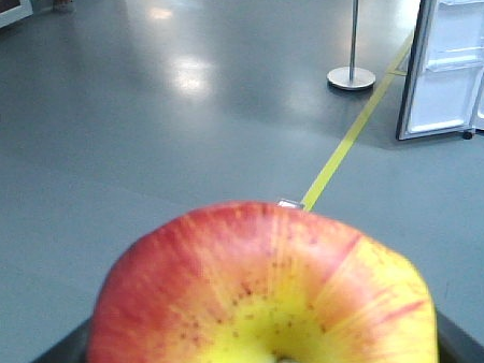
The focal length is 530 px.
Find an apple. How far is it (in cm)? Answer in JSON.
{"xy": [264, 338], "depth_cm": 9.2}
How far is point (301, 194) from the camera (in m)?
2.172
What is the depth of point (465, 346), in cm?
9.7
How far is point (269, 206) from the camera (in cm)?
10.1
